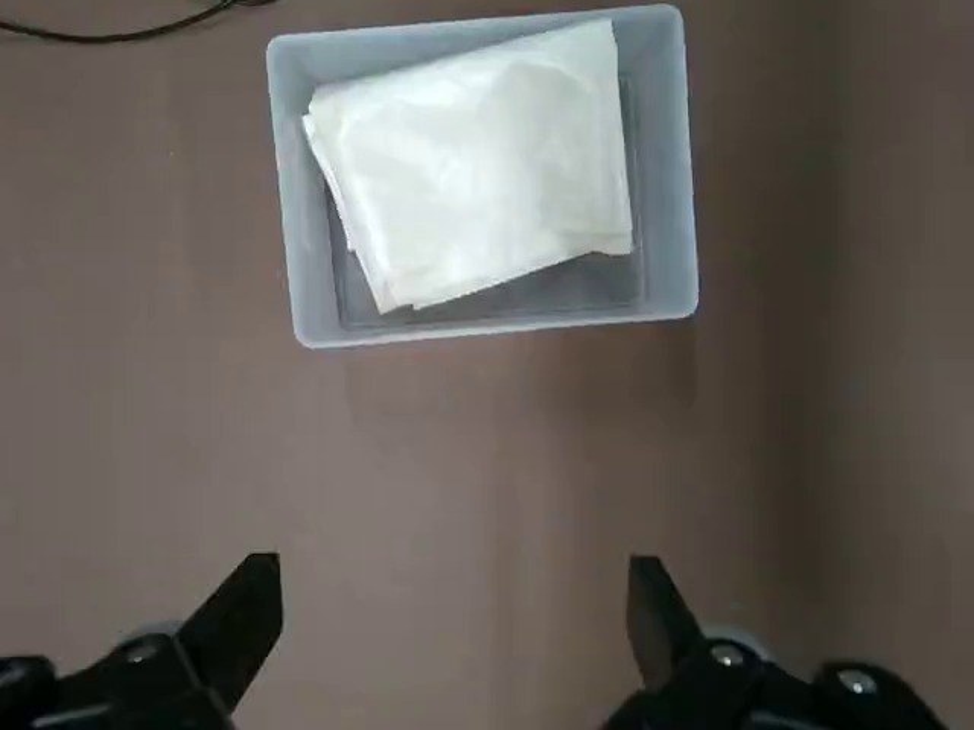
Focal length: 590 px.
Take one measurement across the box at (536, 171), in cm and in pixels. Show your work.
Real span ≈ 32.4 cm
Opposite edges: (280, 193), (690, 159)
Span in pixels = √((690 - 280)² + (193 - 159)²) = 411 px
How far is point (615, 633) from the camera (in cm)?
59.3
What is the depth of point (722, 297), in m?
0.567
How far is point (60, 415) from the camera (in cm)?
57.3
